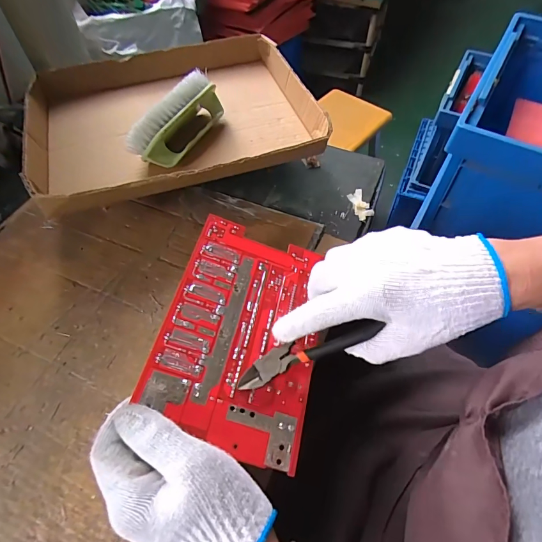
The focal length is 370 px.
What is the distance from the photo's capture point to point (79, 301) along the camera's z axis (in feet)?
1.272

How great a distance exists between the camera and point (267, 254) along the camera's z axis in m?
0.358

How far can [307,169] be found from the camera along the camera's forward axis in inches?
19.71

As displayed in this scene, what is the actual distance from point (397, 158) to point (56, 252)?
62.30 inches

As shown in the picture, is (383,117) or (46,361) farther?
(383,117)

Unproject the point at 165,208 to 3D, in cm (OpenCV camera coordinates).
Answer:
(-13.1, -7.7, 45.9)

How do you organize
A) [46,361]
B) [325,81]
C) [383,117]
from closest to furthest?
[46,361], [383,117], [325,81]

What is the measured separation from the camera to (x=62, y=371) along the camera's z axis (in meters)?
0.344

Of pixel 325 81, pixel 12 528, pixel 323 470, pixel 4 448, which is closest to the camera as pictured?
pixel 12 528

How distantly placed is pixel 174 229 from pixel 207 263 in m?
0.131

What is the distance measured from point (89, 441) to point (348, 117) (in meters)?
1.057

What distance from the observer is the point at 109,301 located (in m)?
0.386

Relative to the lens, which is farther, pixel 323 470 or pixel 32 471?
pixel 323 470

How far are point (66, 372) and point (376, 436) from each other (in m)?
0.341

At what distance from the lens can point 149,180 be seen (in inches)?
14.13

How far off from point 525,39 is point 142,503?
0.853 m

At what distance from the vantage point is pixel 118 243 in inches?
16.96

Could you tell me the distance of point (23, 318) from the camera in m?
0.376

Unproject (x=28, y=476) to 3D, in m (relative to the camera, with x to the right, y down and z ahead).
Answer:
(-0.195, 0.165, 0.297)

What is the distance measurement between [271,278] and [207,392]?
0.118 m

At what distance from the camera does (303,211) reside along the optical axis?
18.08 inches

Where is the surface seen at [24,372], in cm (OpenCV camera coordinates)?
(-22.9, 9.5, 34.3)
